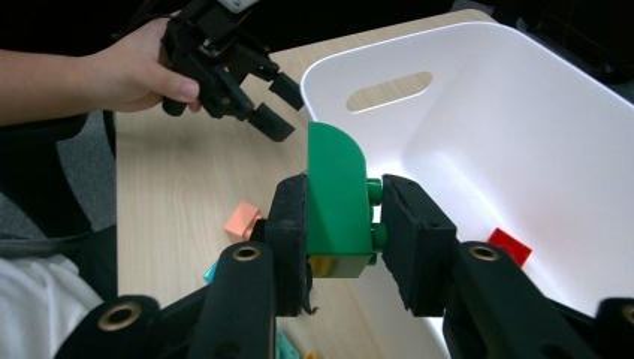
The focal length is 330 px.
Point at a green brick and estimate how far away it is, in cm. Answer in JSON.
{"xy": [337, 192], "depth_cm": 10.3}
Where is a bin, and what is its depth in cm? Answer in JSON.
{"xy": [479, 112], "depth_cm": 29.7}
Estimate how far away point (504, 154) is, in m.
0.291
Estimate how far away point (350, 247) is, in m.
0.093
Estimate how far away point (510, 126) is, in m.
0.276
